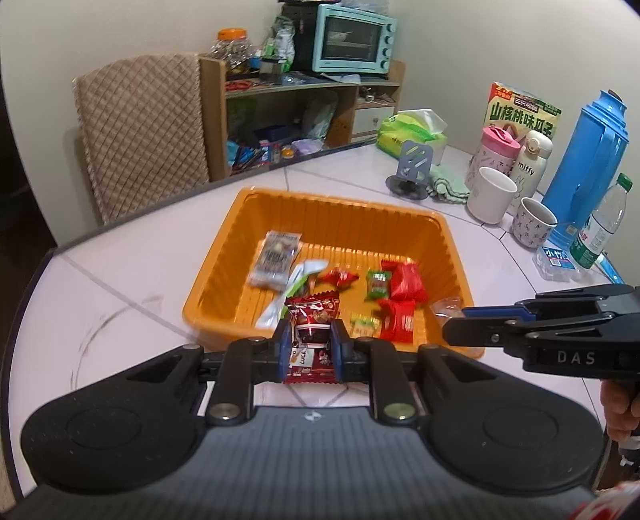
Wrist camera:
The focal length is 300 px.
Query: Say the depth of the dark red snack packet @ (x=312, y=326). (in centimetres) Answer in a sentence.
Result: The camera is separated from the dark red snack packet @ (x=312, y=326) by 15.4 cm.
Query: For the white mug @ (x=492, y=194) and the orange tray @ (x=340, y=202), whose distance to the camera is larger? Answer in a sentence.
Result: As for the white mug @ (x=492, y=194) and the orange tray @ (x=340, y=202), the farther away is the white mug.
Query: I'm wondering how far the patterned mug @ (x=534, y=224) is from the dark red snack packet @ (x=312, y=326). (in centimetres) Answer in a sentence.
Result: distance from the dark red snack packet @ (x=312, y=326) to the patterned mug @ (x=534, y=224) is roughly 48.0 cm
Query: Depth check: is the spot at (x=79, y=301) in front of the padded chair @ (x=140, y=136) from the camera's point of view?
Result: Yes
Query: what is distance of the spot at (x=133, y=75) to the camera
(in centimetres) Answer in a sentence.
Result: The z-distance from the camera to the spot at (x=133, y=75) is 68.2 cm.
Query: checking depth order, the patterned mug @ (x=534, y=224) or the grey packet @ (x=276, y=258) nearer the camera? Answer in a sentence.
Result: Of the patterned mug @ (x=534, y=224) and the grey packet @ (x=276, y=258), nearest the camera position is the grey packet.
